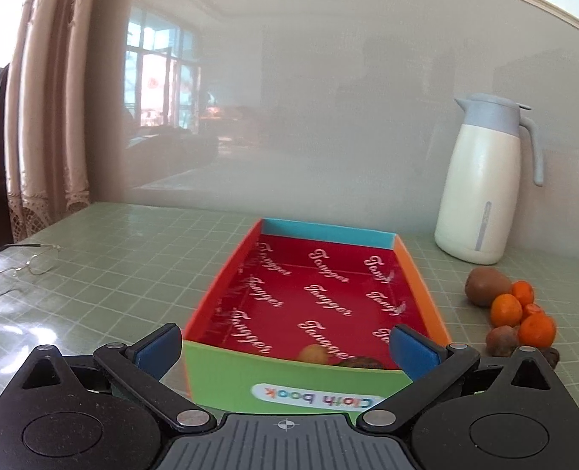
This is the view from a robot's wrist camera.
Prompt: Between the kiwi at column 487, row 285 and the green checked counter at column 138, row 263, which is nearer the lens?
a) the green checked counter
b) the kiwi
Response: b

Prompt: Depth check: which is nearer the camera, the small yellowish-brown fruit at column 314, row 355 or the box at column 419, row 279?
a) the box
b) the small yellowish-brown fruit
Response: b

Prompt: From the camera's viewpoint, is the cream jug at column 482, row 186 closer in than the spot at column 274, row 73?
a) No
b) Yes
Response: b

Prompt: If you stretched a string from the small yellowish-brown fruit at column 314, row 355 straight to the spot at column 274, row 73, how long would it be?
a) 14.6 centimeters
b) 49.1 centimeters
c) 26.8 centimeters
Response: b

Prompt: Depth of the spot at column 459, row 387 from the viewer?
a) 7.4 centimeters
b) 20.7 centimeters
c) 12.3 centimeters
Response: a

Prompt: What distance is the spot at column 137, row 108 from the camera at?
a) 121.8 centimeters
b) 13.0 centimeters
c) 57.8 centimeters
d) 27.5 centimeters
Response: c

